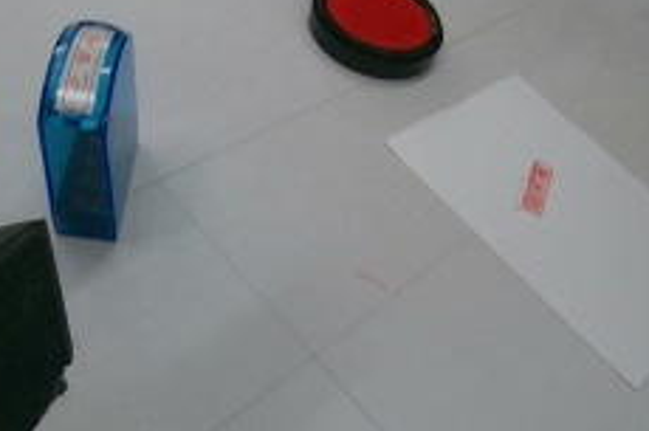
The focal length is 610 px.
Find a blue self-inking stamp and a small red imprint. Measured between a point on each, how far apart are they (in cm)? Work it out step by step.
Blue self-inking stamp: pixel (88, 125), depth ≈ 17.5 cm
Small red imprint: pixel (537, 184), depth ≈ 28.8 cm
Difference in the image plane ≈ 16.7 cm
Depth difference = 28.8 − 17.5 = 11.3 cm
Straight-line distance = √(difference in the image plane² + depth difference²) = √(16.7² + 11.3²) = 20.2 cm
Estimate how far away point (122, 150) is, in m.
0.207
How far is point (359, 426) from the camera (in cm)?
20.4
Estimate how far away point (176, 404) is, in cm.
19.3
